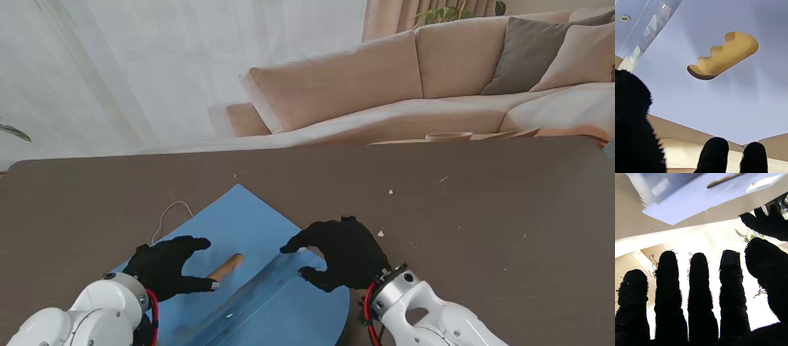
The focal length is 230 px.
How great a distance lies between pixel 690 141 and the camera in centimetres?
59.7

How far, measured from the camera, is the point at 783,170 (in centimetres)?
47.9

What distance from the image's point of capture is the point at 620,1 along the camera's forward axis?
0.25m

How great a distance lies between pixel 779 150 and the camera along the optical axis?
0.45 meters

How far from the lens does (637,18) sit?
10.18 inches

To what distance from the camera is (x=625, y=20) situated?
268mm
